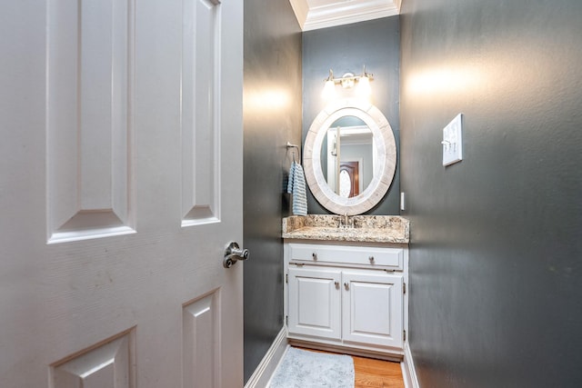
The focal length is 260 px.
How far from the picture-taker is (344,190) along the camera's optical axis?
2.29 meters

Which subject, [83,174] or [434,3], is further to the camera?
[434,3]

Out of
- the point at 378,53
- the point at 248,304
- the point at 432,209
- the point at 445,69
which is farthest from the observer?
the point at 378,53

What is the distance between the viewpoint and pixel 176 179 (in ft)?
2.06

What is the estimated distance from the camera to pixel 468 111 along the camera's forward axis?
0.67 m

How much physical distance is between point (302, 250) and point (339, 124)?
1134 millimetres

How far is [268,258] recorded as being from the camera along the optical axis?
65.9 inches

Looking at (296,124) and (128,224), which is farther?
(296,124)

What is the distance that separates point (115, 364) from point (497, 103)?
0.90 metres

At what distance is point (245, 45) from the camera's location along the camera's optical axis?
52.9 inches

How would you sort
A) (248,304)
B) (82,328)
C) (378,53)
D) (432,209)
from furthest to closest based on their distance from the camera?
(378,53)
(248,304)
(432,209)
(82,328)

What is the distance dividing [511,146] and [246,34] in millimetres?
1306

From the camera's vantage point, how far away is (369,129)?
2.24 metres

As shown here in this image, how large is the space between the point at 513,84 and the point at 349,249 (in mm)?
1489

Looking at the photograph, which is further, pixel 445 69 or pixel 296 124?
pixel 296 124

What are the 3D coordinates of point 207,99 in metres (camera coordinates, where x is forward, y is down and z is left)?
(0.74, -0.26, 0.23)

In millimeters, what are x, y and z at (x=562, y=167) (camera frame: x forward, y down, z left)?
(346, -34, -354)

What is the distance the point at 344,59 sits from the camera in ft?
7.51

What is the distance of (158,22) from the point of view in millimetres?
577

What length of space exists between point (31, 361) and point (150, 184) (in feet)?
1.06

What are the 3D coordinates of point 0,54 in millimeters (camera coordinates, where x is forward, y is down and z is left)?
(351, -186, 385)

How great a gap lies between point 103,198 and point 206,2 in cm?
61

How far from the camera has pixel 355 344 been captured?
1.83 metres
